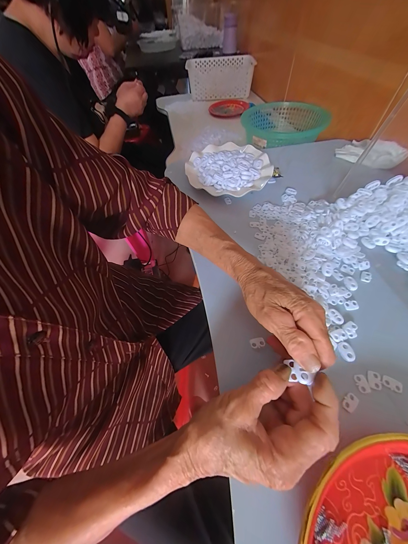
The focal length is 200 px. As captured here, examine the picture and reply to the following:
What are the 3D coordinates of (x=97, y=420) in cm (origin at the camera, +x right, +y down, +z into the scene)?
(-17.1, 23.9, 32.1)

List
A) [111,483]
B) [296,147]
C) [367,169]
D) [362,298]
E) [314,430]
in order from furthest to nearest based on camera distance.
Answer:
1. [296,147]
2. [367,169]
3. [362,298]
4. [111,483]
5. [314,430]

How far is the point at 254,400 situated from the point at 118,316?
0.23m

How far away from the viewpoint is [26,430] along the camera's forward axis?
17.6cm

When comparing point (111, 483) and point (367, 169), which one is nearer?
point (111, 483)

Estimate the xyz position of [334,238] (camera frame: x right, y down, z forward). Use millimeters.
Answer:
(214, -55, 324)

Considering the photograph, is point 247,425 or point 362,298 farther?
point 362,298

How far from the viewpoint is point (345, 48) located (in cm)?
46.0

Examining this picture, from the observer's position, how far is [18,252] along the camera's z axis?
0.17 meters

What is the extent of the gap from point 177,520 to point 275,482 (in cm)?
28.1

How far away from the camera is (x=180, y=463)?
16.0 centimetres

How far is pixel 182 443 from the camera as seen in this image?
0.541 feet

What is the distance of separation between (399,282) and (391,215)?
0.11 meters

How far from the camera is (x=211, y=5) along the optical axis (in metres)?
1.51

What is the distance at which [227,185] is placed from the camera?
15.75 inches

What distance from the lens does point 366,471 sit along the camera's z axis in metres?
0.18

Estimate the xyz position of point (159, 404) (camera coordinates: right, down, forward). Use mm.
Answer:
(-82, 243, 364)

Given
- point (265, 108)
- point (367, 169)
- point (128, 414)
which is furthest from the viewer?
point (265, 108)

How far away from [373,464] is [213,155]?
0.53 meters

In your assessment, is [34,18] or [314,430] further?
[34,18]

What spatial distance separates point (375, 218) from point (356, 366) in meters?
0.24

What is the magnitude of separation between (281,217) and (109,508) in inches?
16.63

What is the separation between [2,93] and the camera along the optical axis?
0.14 metres
